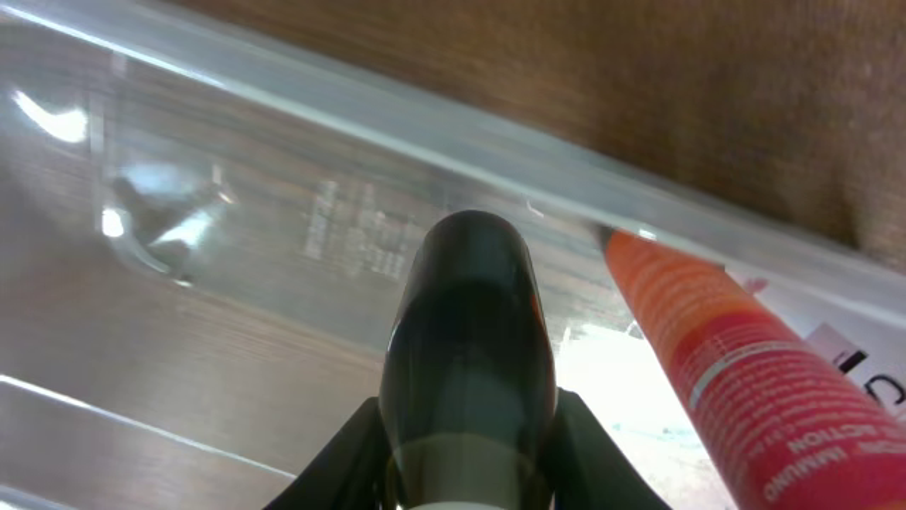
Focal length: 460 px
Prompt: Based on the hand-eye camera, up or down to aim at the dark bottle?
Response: Up

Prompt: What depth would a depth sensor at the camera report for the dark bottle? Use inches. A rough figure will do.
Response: ~3 inches

